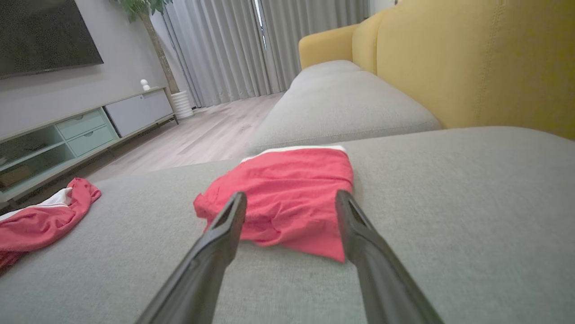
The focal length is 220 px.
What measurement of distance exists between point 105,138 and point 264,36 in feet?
8.26

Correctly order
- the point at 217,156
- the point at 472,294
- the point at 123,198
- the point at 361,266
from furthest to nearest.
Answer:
the point at 217,156 → the point at 123,198 → the point at 472,294 → the point at 361,266

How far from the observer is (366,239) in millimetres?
77

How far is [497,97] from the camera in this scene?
455 millimetres

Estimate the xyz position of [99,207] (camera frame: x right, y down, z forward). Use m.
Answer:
(-0.339, 0.049, 0.389)

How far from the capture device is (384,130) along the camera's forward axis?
56.3 centimetres

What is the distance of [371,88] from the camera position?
0.85m

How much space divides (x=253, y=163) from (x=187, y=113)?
3.34m

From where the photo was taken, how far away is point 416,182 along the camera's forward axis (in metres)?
0.27

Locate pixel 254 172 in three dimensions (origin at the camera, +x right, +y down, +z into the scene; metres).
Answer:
(-0.041, -0.010, 0.272)

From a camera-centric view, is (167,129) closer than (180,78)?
Yes

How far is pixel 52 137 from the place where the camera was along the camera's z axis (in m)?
1.64

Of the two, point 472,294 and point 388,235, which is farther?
point 388,235

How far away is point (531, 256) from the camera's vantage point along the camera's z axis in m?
0.17

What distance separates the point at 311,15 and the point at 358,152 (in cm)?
348.7

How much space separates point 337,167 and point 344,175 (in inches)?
0.63

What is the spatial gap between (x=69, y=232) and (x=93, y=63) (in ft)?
8.97

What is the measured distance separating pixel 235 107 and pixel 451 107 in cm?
295.4

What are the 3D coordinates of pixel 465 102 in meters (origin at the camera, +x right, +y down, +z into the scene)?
(0.418, -0.182, 0.508)

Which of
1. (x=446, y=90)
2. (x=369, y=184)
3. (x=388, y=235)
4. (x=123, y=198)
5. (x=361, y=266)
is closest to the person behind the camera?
(x=361, y=266)

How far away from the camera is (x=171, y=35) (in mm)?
3369

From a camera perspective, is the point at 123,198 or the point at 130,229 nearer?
the point at 130,229

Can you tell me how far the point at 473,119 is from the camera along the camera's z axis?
0.51 m
